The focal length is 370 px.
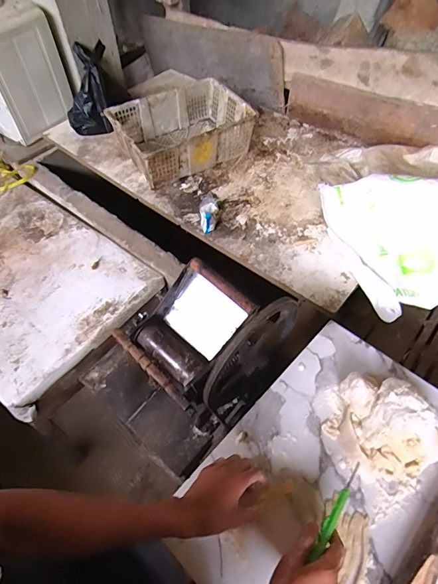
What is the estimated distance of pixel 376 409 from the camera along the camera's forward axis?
23.58 inches

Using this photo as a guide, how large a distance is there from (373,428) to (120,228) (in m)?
0.974

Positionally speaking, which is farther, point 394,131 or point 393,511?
point 394,131

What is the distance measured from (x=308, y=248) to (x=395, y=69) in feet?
2.353

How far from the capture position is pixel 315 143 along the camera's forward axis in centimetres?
151.1

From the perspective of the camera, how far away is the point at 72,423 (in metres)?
1.457

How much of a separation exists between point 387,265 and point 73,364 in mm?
906

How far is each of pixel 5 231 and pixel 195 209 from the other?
637 mm

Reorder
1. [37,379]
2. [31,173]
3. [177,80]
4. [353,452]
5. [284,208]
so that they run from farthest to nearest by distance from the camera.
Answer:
[177,80]
[31,173]
[284,208]
[37,379]
[353,452]

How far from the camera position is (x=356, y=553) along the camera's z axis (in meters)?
0.530

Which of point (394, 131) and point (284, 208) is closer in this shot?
point (284, 208)

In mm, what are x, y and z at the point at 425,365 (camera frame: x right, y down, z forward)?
(612, 218, 1109)

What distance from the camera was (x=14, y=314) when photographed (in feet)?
3.441

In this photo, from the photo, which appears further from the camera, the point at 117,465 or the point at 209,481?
the point at 117,465

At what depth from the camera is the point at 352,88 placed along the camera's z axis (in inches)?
55.40

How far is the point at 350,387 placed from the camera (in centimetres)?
63.8

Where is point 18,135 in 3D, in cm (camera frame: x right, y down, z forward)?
(-81.3, -63.3, 151.1)

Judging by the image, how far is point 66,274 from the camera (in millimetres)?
1150

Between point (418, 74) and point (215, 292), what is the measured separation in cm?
101.4

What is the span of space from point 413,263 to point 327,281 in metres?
0.232

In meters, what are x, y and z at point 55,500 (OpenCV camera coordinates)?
(-0.172, 0.219, 0.392)

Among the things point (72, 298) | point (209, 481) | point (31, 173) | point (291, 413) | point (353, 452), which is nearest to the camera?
point (209, 481)

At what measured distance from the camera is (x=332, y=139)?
151.5cm
